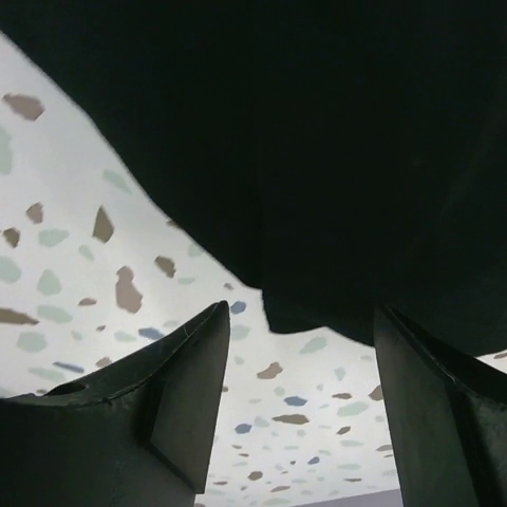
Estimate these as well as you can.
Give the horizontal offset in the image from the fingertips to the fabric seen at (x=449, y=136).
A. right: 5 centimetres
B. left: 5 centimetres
A

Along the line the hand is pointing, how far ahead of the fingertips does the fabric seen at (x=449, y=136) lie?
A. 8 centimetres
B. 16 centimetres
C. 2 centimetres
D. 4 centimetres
D

